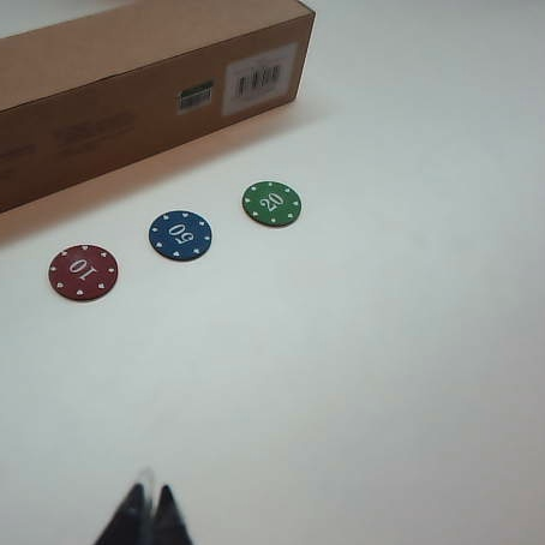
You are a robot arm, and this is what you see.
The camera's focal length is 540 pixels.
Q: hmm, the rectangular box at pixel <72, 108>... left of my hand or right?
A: left
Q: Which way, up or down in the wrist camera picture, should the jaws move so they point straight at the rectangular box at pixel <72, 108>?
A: up
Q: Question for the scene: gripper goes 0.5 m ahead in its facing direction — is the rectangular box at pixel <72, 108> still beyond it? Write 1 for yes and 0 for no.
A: 0
